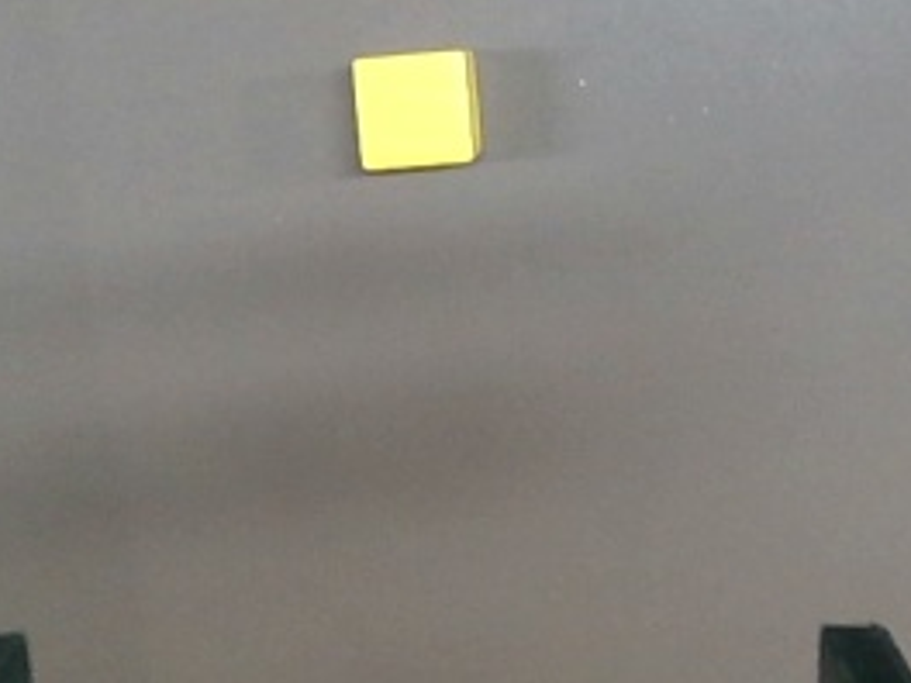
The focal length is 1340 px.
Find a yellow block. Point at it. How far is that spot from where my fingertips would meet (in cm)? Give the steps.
Where the fingertips would meet: at (427, 653), depth ≈ 16.4 cm
Yellow block: at (419, 119), depth ≈ 60.9 cm
Ahead = object depth - fingertip depth = 60.9 - 16.4 = 44.5 cm
Right of the fingertips ≈ -3.3 cm
Down from the fingertips ≈ -8.2 cm
Total distance = √(ahead² + right² + down²) = √(44.5² + (-3.3)² + (-8.2)²) = 45.4 cm
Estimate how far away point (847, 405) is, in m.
0.640
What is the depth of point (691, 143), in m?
0.633
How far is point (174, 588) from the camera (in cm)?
67.1
